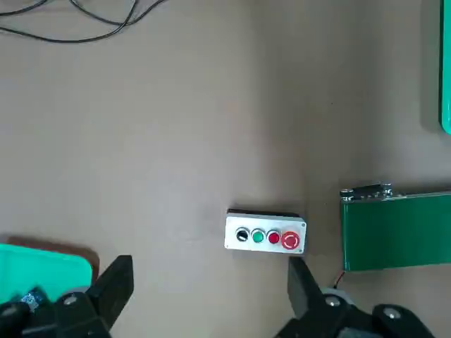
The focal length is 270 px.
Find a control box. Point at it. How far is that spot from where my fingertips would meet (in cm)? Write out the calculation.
Where the fingertips would meet: at (212, 261), depth ≈ 15.6 cm
Control box: at (266, 239), depth ≈ 57.5 cm
Ahead = object depth − fingertip depth = 57.5 − 15.6 = 41.9 cm
Right of the fingertips ≈ 9.1 cm
Down from the fingertips ≈ 8.9 cm
Total distance = √(ahead² + right² + down²) = √(41.9² + 9.1² + 8.9²) = 43.8 cm
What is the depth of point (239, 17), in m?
0.60
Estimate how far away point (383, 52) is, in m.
0.60
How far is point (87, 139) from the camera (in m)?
0.63
